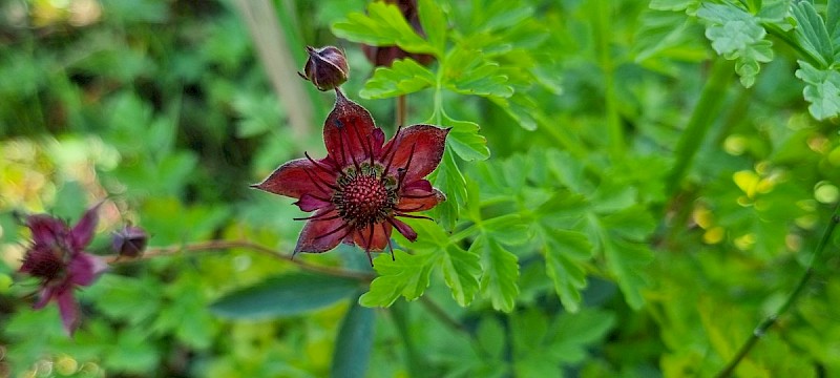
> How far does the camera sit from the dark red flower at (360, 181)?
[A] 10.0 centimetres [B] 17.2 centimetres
B
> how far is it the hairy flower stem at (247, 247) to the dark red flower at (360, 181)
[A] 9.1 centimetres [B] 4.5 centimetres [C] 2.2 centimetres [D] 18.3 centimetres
B
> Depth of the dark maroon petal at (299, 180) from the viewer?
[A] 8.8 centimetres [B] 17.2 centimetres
B
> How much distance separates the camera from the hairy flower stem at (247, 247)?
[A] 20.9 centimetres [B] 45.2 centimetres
A
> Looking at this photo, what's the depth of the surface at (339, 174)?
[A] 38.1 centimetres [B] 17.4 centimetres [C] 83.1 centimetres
B
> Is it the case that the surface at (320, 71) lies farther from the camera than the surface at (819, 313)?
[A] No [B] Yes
A
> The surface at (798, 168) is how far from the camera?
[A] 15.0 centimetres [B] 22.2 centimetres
B
